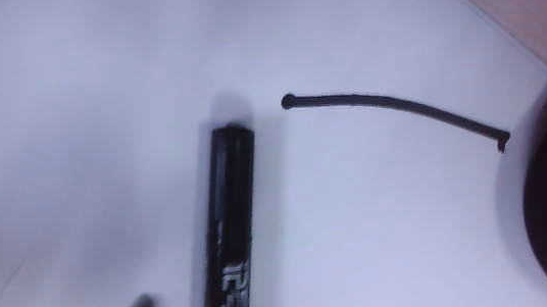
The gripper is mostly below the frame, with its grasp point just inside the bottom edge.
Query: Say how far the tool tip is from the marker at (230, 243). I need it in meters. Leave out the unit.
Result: 0.062
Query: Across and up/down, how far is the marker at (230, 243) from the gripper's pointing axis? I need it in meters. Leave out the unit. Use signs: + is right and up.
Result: (0.005, -0.036)
